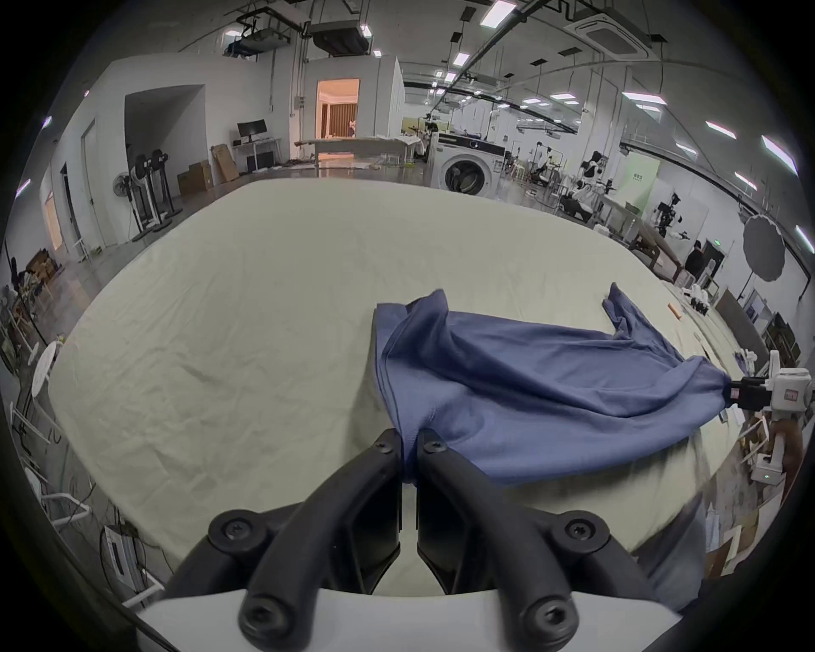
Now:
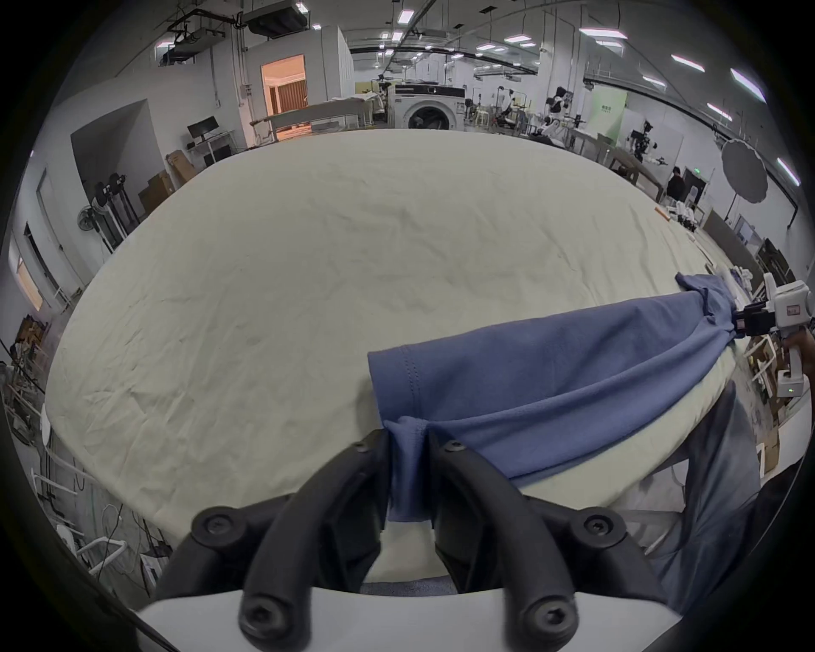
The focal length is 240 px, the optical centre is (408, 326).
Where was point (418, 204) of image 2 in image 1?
hidden
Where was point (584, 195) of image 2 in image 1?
[597, 302]
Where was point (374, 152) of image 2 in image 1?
[403, 224]
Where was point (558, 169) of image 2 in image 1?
[579, 262]
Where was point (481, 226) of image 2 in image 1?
hidden
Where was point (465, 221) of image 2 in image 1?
hidden
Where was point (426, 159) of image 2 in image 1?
[451, 246]
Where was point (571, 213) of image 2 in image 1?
hidden
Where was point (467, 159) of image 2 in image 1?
[491, 249]
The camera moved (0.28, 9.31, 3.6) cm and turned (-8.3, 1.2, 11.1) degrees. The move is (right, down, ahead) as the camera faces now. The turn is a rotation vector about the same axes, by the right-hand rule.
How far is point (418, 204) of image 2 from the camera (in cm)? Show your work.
Same point in image 1: hidden, so can't triangulate
Depth by eye ≈ 27.8 cm
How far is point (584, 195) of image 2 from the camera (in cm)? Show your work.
Same point in image 1: (597, 302)
Lens distortion: too large to triangulate
Depth by eye ≈ 38.3 cm
